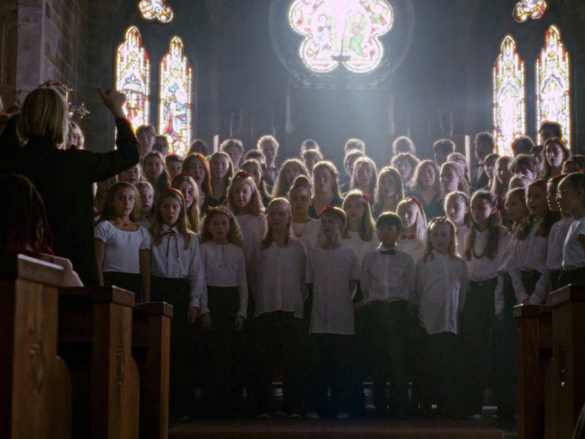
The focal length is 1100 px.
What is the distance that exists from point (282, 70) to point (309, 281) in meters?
11.0

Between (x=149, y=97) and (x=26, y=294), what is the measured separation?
1423cm

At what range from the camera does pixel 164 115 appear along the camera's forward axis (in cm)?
1727

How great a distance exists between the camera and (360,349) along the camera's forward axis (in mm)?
7733

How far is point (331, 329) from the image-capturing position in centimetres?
754

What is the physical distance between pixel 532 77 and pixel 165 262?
1059 centimetres

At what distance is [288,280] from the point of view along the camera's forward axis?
765cm

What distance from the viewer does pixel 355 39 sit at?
61.4ft

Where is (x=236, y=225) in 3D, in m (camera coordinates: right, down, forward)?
(-0.39, 0.04, 7.66)

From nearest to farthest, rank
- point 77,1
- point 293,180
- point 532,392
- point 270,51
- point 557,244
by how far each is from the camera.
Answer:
1. point 532,392
2. point 557,244
3. point 293,180
4. point 77,1
5. point 270,51

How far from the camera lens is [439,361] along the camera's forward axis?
7.78 m

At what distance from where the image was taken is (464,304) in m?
7.94

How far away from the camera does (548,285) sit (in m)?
7.03

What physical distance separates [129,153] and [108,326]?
132 cm

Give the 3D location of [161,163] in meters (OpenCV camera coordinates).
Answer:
(-1.10, -0.47, 9.30)

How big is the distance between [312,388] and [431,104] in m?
10.9

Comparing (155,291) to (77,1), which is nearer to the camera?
(155,291)

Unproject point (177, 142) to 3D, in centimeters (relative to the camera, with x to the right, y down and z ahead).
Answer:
(-181, -121, 1743)

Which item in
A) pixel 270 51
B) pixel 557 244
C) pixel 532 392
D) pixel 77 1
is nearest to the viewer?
pixel 532 392

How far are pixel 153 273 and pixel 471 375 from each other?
236 cm

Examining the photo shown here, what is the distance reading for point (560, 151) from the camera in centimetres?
980

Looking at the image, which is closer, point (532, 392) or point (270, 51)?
point (532, 392)
